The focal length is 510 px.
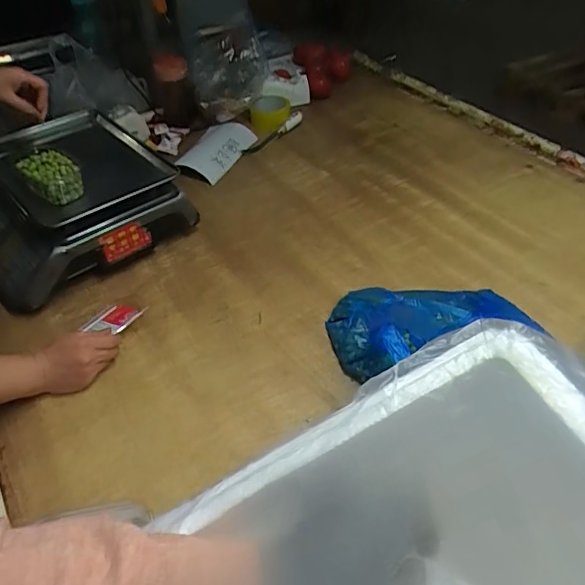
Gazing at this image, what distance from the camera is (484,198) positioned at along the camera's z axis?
3.336ft

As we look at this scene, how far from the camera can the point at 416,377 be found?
13.61 inches

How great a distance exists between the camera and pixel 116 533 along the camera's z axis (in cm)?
29.4

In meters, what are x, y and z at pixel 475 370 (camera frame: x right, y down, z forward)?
(0.120, 0.052, 0.334)

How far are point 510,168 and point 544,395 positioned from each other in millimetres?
935

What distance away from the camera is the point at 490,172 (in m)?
1.100

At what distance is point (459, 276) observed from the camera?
0.874 metres

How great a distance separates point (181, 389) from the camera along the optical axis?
2.320 feet

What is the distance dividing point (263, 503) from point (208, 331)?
467 mm

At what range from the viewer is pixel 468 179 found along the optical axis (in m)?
1.076

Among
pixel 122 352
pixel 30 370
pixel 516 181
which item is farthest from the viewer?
pixel 516 181

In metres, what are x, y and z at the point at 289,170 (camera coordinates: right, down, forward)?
(-0.007, -0.262, 1.091)

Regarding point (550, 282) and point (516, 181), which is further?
point (516, 181)

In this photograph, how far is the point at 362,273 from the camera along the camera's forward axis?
84.9 cm

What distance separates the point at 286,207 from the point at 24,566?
809 mm

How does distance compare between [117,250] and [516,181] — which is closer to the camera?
[117,250]

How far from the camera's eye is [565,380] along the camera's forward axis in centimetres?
31.3

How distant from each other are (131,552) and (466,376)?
23.0 centimetres

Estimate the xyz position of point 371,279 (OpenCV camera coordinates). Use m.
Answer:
(0.130, -0.022, 0.835)

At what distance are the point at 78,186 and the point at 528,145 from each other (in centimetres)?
95.9

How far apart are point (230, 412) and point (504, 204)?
685 mm

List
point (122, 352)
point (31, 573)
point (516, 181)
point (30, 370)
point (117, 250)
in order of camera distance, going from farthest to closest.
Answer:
point (516, 181) → point (117, 250) → point (122, 352) → point (30, 370) → point (31, 573)
